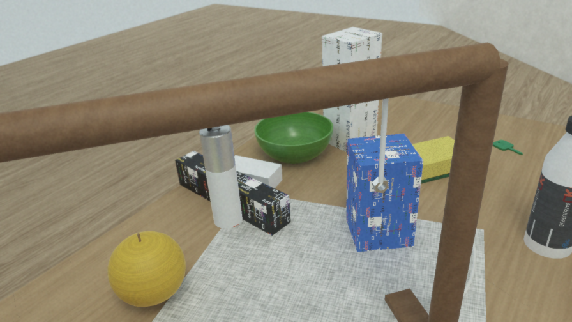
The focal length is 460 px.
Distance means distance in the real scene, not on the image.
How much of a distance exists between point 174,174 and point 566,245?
2.097 m

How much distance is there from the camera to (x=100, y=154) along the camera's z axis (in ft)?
8.706

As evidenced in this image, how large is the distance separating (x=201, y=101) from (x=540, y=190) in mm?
449

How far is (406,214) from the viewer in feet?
1.799

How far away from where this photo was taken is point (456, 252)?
35.6 cm

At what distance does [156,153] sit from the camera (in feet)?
8.651

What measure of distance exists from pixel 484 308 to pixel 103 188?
7.147 ft

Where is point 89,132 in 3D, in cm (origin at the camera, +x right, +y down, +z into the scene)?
(-10.0, -1.4, 23.1)

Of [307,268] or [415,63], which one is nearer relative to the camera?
[415,63]

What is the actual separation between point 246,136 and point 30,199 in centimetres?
119.2

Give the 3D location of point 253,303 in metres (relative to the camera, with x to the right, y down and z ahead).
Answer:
(-0.037, 0.159, 0.509)

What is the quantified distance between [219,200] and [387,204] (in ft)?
1.011

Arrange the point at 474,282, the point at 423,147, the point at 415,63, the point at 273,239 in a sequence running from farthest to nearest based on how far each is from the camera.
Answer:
the point at 423,147 > the point at 273,239 > the point at 474,282 > the point at 415,63

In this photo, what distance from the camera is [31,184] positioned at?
240.8cm

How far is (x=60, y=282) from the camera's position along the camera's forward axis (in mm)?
555

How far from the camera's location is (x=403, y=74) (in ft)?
0.873

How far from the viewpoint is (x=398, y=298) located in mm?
488

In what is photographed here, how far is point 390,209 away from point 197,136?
2.358 metres

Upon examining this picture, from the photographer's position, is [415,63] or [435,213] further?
[435,213]

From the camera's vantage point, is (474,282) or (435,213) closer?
(474,282)

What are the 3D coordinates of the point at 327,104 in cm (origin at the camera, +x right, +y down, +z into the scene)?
(2.4, -3.2, 26.2)

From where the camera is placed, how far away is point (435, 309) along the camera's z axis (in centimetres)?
39.5

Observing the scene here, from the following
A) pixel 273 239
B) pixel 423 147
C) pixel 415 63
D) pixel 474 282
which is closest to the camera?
pixel 415 63
